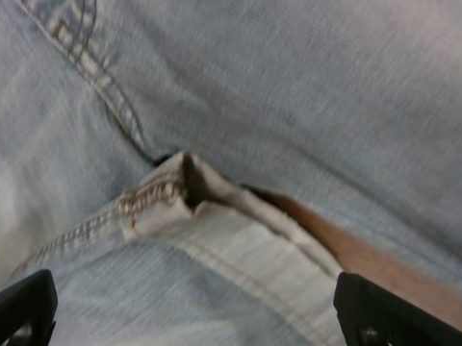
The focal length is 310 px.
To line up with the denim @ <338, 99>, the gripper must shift right.
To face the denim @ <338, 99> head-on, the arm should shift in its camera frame up.
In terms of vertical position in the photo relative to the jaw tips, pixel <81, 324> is further down.
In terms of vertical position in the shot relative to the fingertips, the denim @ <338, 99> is further up.
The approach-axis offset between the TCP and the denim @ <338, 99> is 6.8cm.
